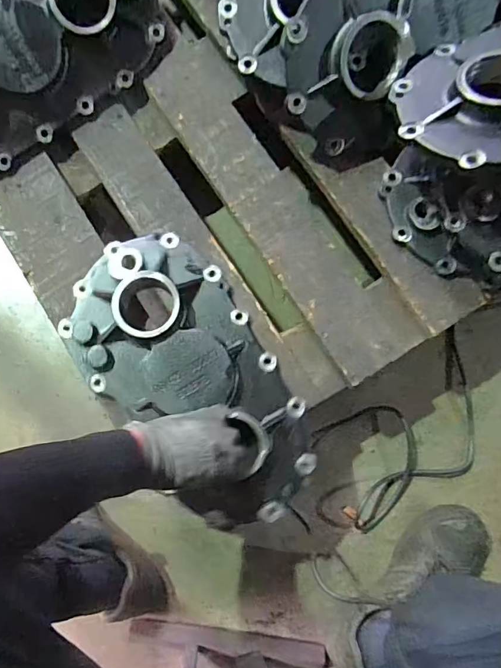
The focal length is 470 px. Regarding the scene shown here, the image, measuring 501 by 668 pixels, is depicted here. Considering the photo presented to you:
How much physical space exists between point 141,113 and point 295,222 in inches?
11.36

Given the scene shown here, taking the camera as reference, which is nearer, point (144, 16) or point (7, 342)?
point (144, 16)

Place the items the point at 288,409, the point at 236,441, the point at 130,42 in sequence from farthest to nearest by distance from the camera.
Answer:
the point at 130,42
the point at 288,409
the point at 236,441

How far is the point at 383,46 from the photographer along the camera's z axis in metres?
0.65

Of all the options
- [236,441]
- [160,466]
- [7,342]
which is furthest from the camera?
[7,342]

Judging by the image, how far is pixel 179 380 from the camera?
0.59m

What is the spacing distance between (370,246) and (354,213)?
5.1cm

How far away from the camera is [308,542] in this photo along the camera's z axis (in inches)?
27.20

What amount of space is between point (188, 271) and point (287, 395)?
0.21 metres

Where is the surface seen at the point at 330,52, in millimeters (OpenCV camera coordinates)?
(90, -327, 613)

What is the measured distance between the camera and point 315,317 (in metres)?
0.64

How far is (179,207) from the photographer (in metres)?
0.68

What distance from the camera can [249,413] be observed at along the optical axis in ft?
1.94

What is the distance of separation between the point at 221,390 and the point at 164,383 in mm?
78

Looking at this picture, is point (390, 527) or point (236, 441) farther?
point (390, 527)

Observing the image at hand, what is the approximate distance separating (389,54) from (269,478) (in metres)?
0.55

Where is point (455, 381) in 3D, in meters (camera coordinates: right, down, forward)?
(0.312, 0.079, 0.759)

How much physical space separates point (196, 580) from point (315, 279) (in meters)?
0.49

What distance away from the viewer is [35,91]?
0.65m

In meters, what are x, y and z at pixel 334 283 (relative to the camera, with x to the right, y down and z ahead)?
(0.109, -0.062, 0.651)

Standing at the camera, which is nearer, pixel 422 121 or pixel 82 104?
pixel 422 121

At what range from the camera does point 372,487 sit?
718 mm

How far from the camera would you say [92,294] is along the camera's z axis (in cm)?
63.8
